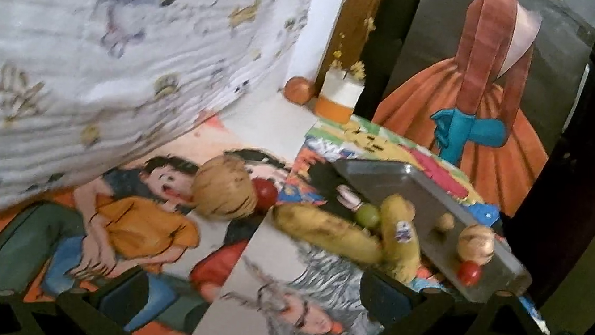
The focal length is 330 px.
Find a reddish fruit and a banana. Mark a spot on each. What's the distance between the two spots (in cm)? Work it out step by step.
Reddish fruit: pixel (267, 194), depth ≈ 29.8 cm
Banana: pixel (304, 222), depth ≈ 27.5 cm
Gap in the image plane ≈ 3.8 cm
Depth gap = 29.8 - 27.5 = 2.3 cm
Straight-line distance = √(gap in the image plane² + depth gap²) = √(3.8² + 2.3²) = 4.4 cm
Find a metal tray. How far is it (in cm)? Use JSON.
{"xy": [376, 180], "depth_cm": 46.7}
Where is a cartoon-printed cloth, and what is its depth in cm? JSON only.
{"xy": [71, 24], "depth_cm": 14.2}
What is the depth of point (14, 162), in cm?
15.1
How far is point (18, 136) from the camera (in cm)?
14.6
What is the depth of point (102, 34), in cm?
16.5
